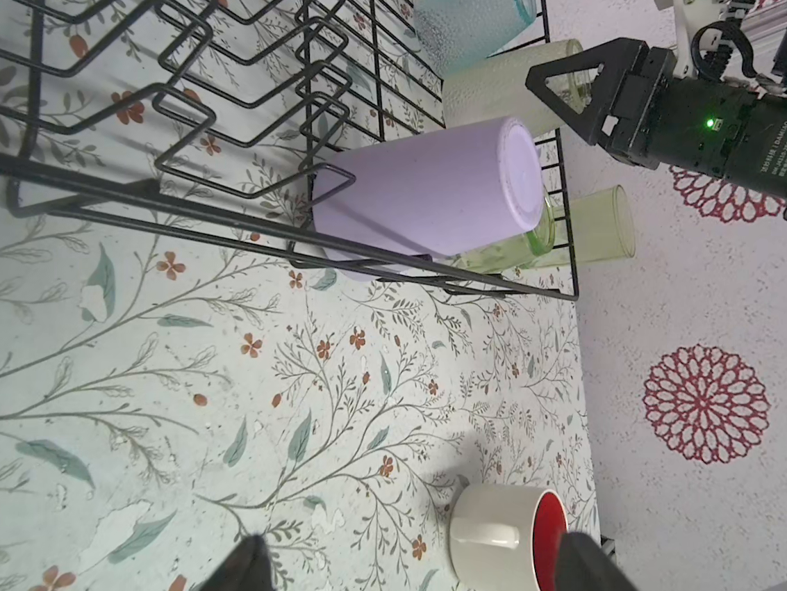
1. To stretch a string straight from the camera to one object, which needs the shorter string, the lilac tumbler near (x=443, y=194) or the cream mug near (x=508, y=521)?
The lilac tumbler
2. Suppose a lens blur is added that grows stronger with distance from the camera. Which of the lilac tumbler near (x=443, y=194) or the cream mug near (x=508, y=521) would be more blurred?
The cream mug
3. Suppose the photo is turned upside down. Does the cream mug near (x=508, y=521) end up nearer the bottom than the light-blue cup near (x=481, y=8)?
No
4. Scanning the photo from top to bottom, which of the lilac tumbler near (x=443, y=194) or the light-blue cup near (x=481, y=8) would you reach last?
The lilac tumbler
